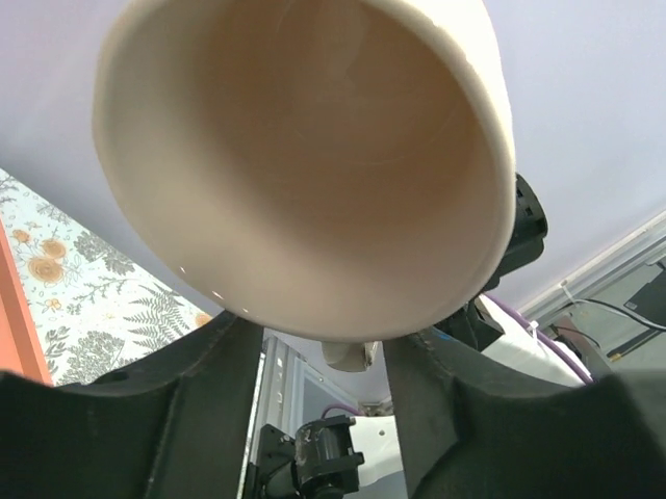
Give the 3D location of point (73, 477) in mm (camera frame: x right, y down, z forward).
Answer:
(-27, 24, 44)

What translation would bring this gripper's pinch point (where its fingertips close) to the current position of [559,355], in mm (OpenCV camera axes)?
(242, 86, 265)

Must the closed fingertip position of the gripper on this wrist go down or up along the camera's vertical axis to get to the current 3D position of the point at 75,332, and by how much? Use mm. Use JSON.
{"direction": "down", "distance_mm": 75}

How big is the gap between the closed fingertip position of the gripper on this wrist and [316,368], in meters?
0.695

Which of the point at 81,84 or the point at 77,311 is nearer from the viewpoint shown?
the point at 77,311

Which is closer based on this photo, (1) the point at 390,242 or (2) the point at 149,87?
(2) the point at 149,87

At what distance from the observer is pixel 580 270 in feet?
2.288

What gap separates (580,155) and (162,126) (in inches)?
26.77

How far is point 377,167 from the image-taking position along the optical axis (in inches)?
4.60

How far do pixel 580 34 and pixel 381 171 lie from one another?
0.588 meters

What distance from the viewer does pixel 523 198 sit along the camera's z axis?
0.278m

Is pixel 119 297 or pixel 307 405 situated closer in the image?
pixel 119 297

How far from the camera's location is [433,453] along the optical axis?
0.077m

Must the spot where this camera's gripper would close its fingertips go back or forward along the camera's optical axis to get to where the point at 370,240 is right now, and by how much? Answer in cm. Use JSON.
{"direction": "back", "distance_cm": 4.2}

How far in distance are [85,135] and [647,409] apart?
2.237 feet

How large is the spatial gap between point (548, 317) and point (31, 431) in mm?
817

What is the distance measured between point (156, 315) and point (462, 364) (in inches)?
22.87

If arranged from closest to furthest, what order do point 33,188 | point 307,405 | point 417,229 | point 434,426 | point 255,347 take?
point 434,426, point 417,229, point 255,347, point 33,188, point 307,405

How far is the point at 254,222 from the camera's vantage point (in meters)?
0.109

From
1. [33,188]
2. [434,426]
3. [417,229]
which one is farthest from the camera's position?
[33,188]

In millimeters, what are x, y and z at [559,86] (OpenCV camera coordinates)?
(327, -232, 562)

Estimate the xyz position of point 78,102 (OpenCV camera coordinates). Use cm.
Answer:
(-34.0, -20.8, 55.7)

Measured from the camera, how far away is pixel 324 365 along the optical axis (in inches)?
31.75

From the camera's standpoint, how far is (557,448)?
0.042 meters

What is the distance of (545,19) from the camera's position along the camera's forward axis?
52.1cm

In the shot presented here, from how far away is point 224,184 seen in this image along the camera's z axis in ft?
0.351

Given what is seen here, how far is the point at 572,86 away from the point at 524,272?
0.986 feet
